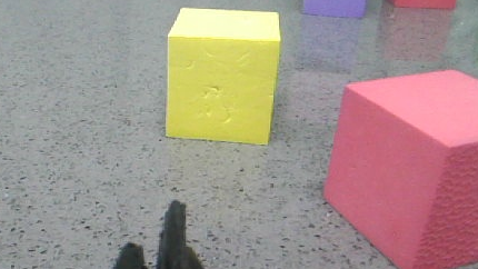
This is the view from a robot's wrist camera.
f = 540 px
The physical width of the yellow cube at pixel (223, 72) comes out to 60 millimetres.
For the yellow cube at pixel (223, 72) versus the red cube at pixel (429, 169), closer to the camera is the red cube.
